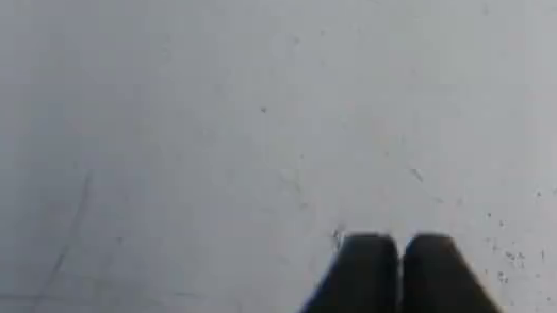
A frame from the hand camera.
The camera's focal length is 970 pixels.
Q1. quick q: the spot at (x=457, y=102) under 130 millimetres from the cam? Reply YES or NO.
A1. NO

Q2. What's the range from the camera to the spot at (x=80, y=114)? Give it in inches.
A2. Approximately 11.6 inches.

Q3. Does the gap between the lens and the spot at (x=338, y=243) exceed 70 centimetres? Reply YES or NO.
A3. NO

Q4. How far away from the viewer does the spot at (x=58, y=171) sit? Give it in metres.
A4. Roughly 0.296 metres.

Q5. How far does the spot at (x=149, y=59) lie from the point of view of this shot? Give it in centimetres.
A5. Maybe 29.1 centimetres.

